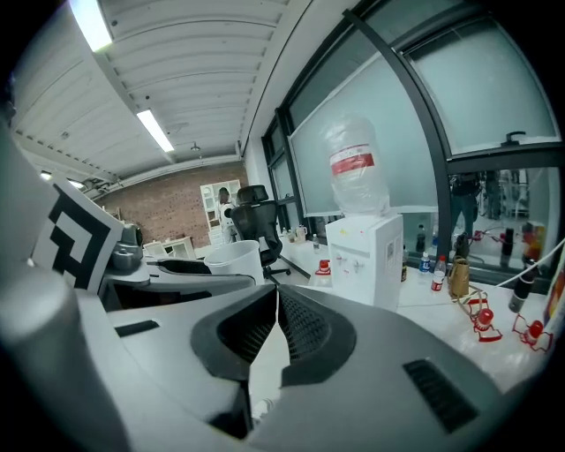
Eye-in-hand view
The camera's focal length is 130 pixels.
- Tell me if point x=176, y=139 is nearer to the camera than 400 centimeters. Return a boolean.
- true
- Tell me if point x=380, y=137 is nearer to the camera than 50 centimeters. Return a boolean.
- false
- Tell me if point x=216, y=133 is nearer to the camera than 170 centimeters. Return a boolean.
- false
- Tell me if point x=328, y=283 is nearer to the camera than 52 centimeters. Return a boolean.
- false
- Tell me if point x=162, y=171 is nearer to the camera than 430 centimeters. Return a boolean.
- true
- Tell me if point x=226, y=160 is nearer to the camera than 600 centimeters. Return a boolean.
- true
